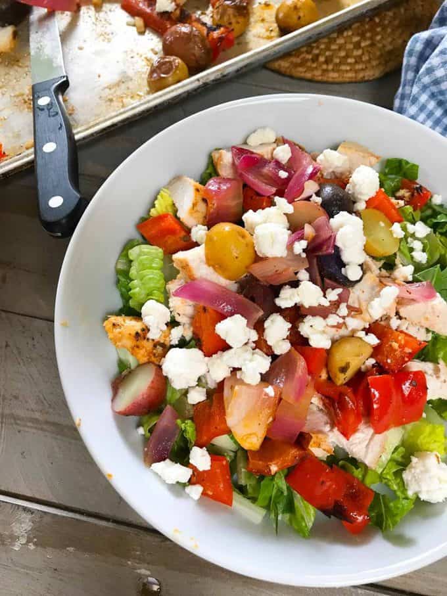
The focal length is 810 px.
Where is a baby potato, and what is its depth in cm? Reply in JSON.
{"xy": [229, 250], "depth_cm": 45.7}
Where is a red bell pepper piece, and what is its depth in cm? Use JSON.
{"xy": [331, 490], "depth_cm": 46.1}
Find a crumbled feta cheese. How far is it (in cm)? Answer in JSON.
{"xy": [350, 241], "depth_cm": 45.7}
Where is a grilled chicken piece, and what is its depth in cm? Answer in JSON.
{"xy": [137, 338], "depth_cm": 46.6}
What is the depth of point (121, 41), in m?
0.62
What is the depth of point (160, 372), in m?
0.47
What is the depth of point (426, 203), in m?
0.52
